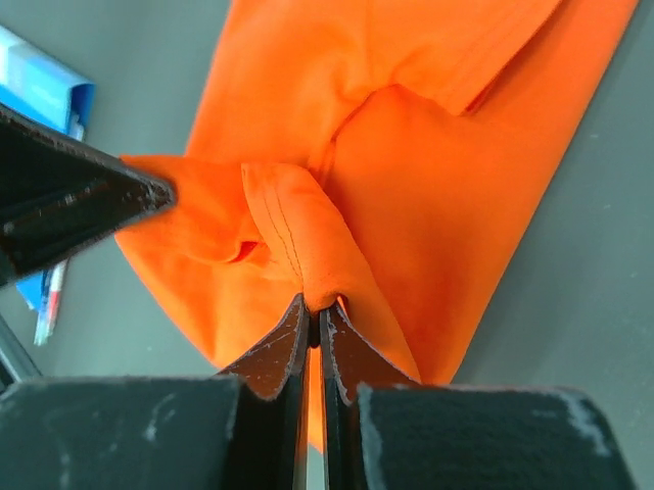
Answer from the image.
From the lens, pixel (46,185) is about 162 millimetres away.
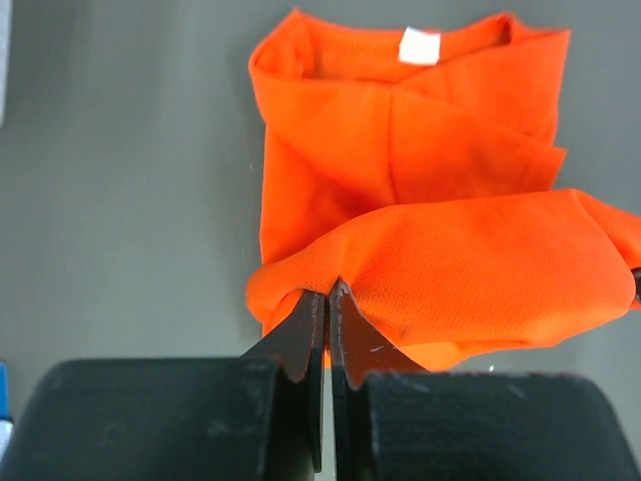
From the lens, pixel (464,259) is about 150 millimetres away.
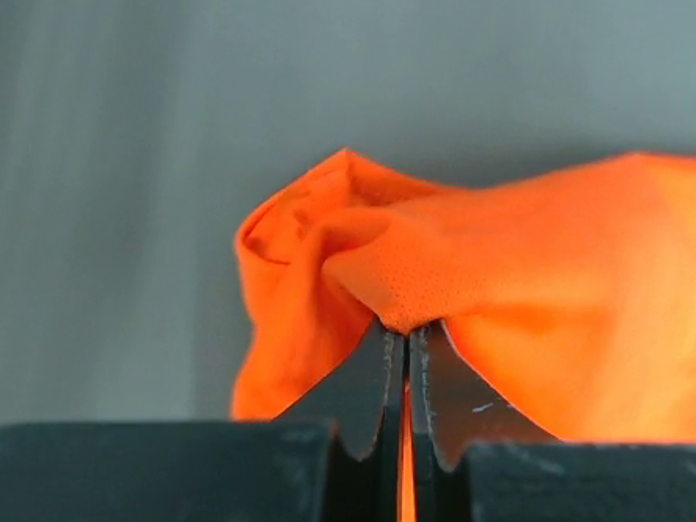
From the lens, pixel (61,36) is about 198 millimetres away.
